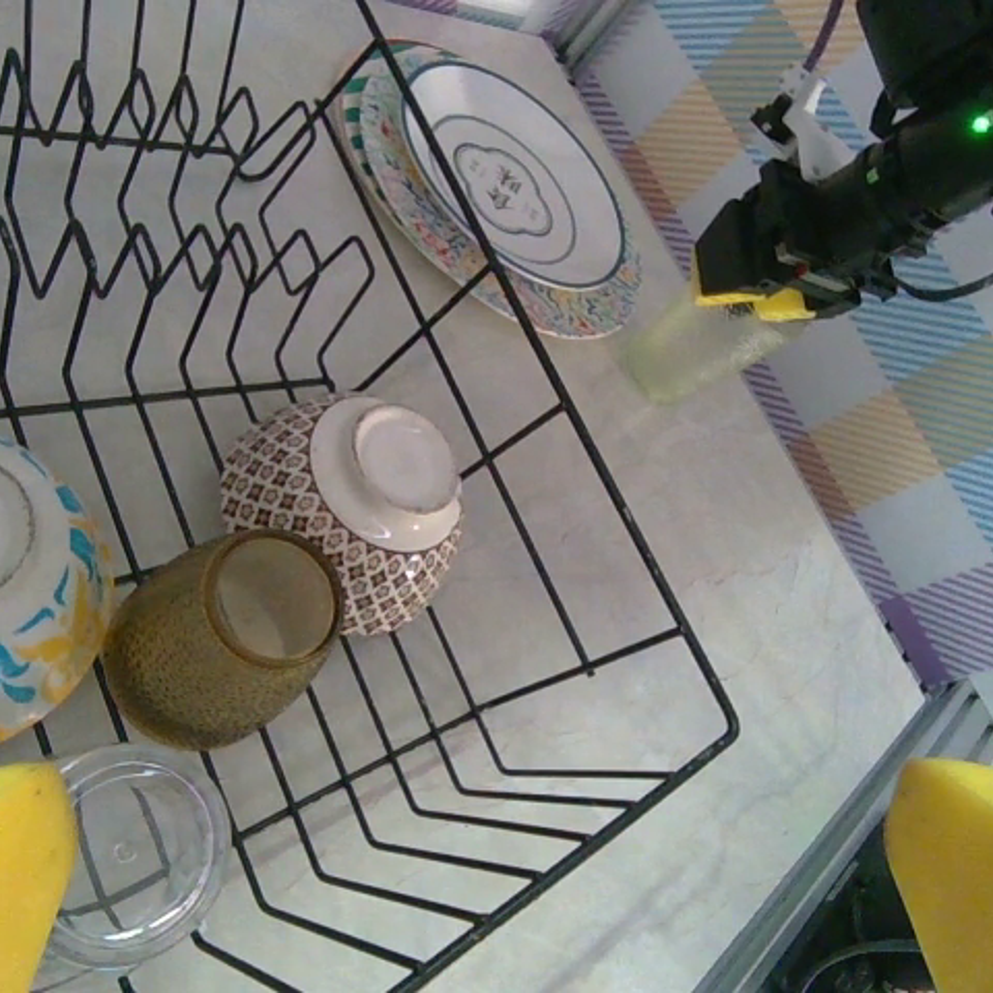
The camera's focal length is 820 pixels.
Q: Which direction, right or left, would you tug the amber cup to get it farther from the middle of the image?
A: Left
Q: If you push the amber cup sideways from its right side, as seen from the camera, does it move toward the gripper or away from the gripper?
A: Away from the gripper
